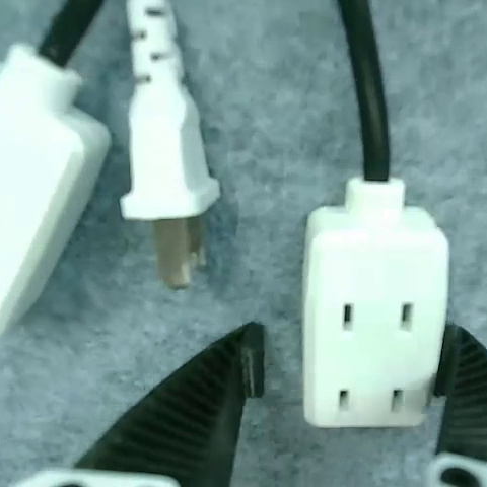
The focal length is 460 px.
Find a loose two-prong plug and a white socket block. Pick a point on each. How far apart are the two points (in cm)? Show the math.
Loose two-prong plug: pixel (168, 167), depth ≈ 8.4 cm
White socket block: pixel (374, 294), depth ≈ 9.3 cm
Gap in the image plane ≈ 4.6 cm
Depth gap = 9.3 - 8.4 = 0.9 cm
Total distance = √(gap in the image plane² + depth gap²) = √(4.6² + 0.9²) = 4.7 cm
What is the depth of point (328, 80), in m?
0.097
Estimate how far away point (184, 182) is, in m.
0.085
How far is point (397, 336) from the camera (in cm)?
9.7
